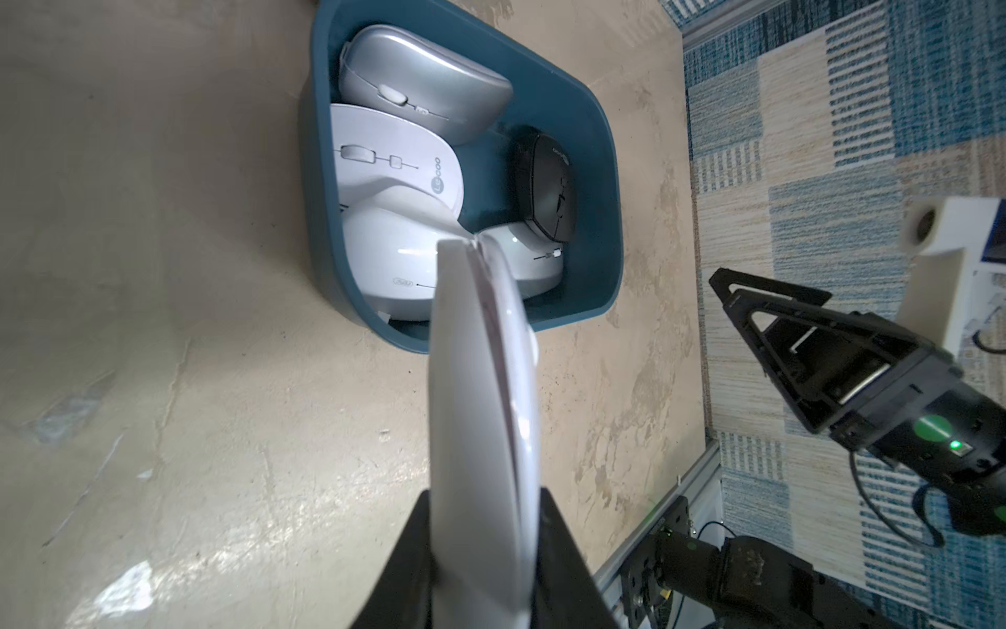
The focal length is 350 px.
1. Give the depth of the black mouse at pixel (x=543, y=171) relative to the camera. (Unit: centimeters) Answer in a sentence.
The distance between the lens and the black mouse at pixel (x=543, y=171) is 26.9 cm.
2. i need the depth for the white mouse at pixel (x=532, y=254)
(Unit: centimeters) Answer in a sentence.
From where the picture was taken, the white mouse at pixel (x=532, y=254) is about 27.3 cm away.
3. What is the true length of the black mouse at pixel (x=543, y=171), not its size in pixels (centimeters)? Answer in a sentence.
Along its longest axis, the black mouse at pixel (x=543, y=171) measures 8.4 cm.
